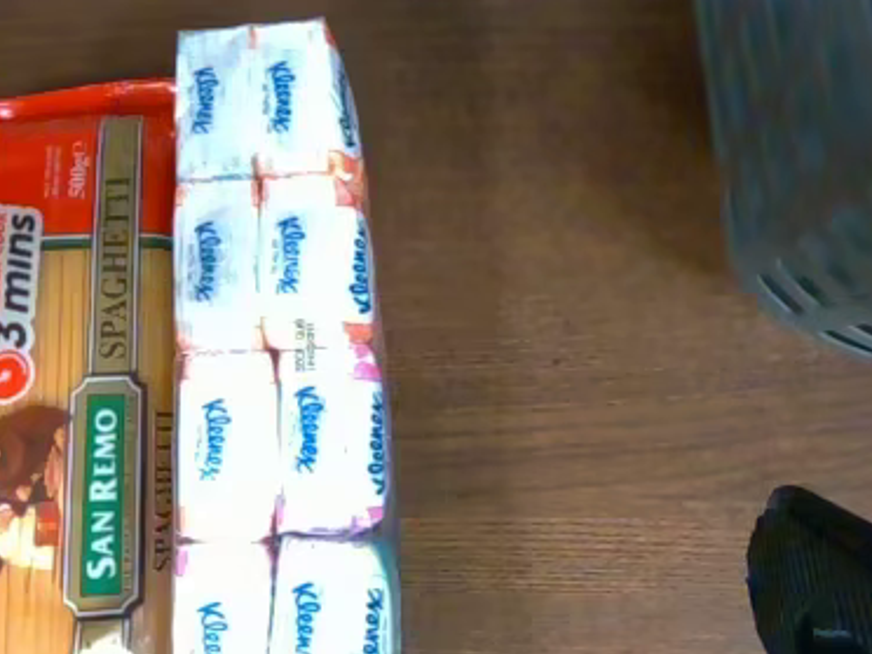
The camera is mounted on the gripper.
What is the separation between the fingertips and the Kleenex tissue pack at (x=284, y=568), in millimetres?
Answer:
Roughly 127 mm.
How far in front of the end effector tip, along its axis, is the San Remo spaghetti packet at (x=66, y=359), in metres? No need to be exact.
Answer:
Roughly 0.16 m.
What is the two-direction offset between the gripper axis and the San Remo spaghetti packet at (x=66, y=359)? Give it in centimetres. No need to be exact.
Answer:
Move the gripper 11 cm to the left and 8 cm down.
